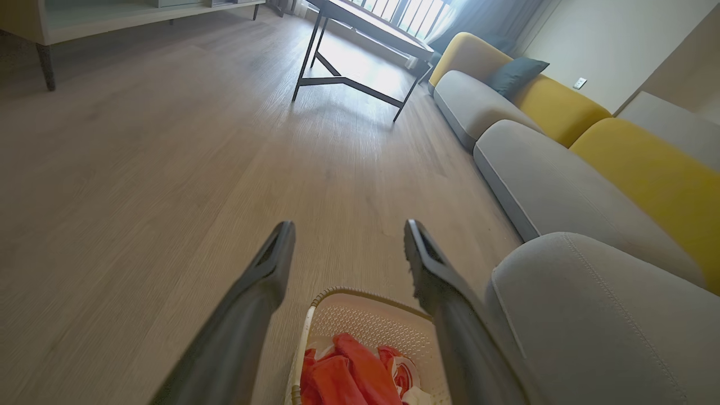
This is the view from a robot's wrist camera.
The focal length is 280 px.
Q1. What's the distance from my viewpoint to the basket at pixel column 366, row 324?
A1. 54.3 centimeters

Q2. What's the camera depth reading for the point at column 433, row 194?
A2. 126.1 centimeters

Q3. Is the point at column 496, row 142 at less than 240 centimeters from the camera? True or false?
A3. true

